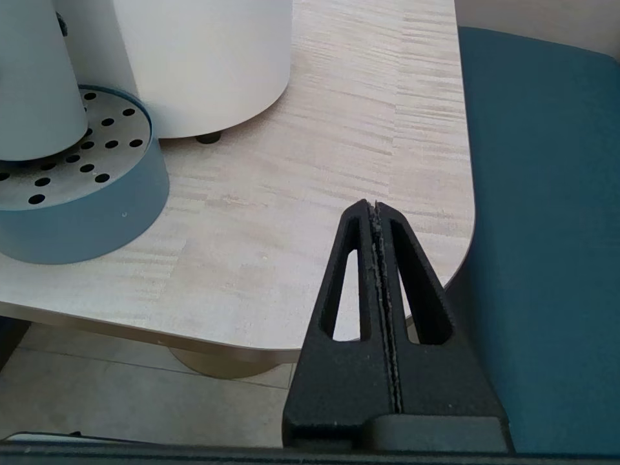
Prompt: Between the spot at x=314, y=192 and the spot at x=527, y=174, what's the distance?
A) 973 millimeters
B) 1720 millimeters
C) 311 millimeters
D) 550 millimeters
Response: D)

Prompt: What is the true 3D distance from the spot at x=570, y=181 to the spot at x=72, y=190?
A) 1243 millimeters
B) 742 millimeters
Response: B)

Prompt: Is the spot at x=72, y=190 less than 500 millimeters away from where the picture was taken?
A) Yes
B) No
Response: A)

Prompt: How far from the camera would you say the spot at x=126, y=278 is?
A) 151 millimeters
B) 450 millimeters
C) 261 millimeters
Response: C)

